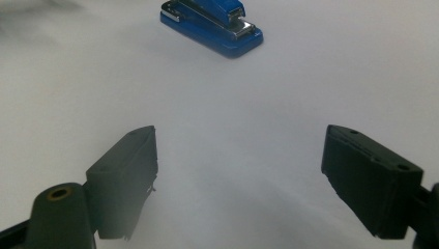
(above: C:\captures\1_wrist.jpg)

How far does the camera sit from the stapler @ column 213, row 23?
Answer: About 227 mm.
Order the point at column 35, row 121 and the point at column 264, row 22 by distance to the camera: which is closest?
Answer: The point at column 35, row 121 is nearer.
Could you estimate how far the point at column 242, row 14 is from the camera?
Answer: Its depth is about 219 mm.
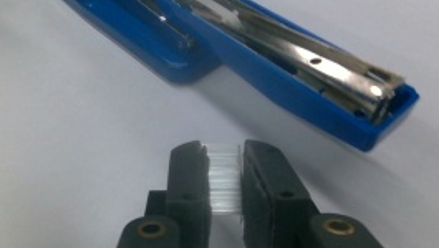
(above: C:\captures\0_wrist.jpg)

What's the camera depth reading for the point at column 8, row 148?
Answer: Roughly 150 mm.
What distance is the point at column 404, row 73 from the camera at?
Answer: Looks like 172 mm.
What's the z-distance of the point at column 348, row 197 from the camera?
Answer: Roughly 134 mm.
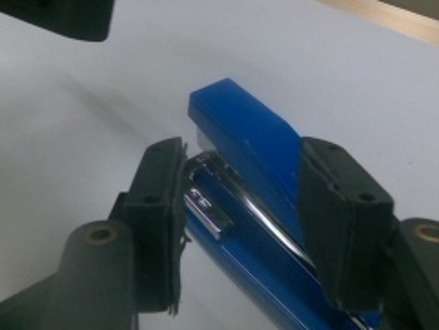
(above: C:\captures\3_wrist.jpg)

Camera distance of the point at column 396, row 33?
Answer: Approximately 340 mm.
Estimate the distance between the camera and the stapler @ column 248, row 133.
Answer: The camera is 158 mm from the stapler @ column 248, row 133.
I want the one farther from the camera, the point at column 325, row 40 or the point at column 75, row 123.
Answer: The more distant is the point at column 325, row 40.
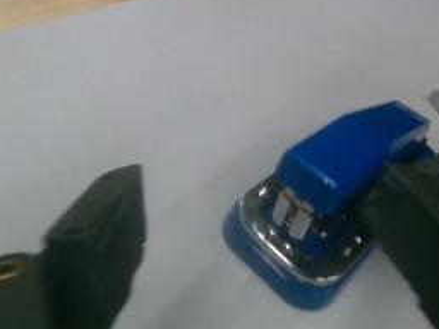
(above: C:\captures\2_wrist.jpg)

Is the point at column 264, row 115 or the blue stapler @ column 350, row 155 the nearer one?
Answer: The blue stapler @ column 350, row 155 is in front.
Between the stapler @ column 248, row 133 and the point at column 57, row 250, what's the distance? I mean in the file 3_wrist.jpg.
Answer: Straight line: 105 mm.
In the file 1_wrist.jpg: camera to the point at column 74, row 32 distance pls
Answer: 275 mm.
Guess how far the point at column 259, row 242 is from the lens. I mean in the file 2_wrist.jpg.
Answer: Close to 154 mm.
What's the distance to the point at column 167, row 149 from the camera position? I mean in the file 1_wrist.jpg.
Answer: Roughly 158 mm.
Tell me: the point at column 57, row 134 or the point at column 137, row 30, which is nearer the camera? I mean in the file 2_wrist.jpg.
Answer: The point at column 57, row 134 is nearer the lens.
